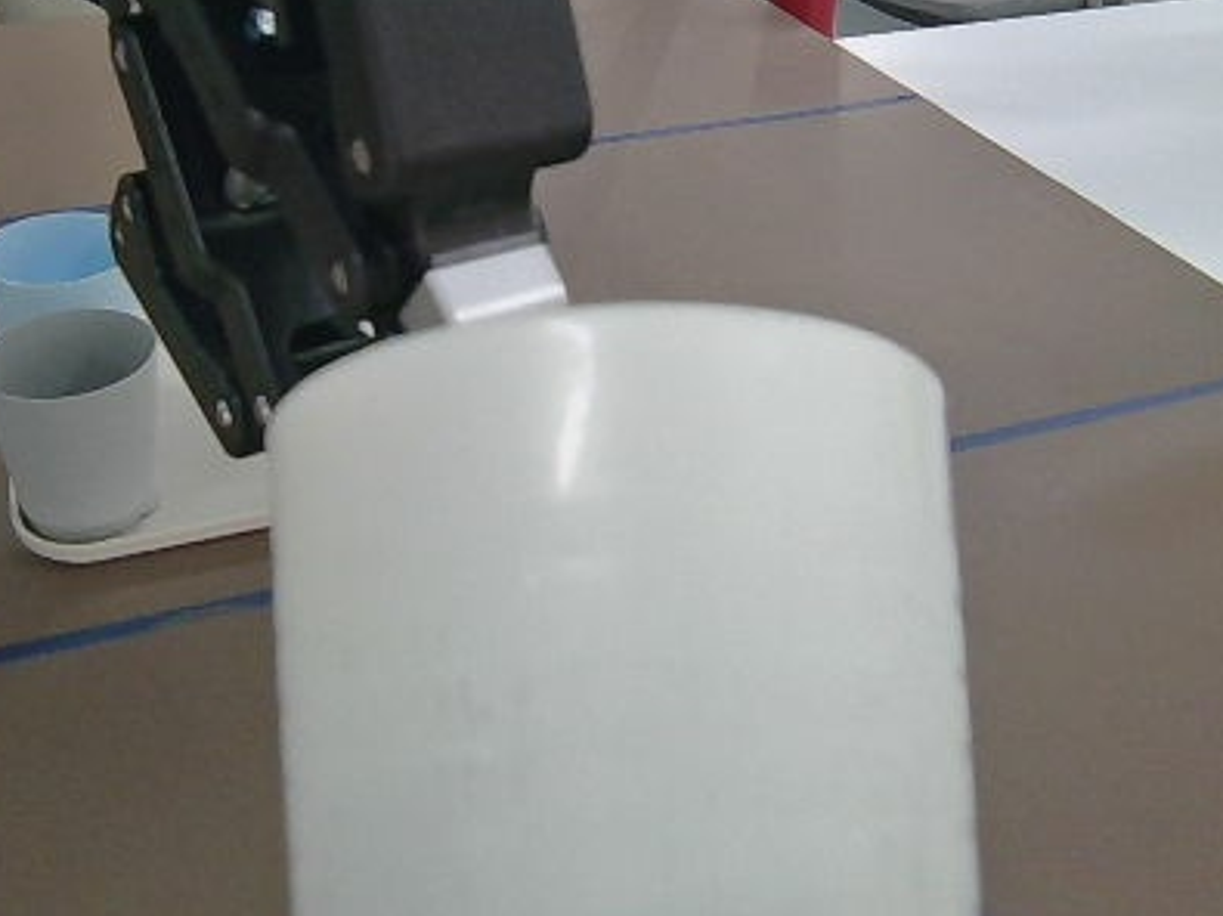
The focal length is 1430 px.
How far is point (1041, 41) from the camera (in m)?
1.531
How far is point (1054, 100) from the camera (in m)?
1.379
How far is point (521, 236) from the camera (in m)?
0.194
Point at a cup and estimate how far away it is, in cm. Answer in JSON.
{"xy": [78, 499], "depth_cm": 61.8}
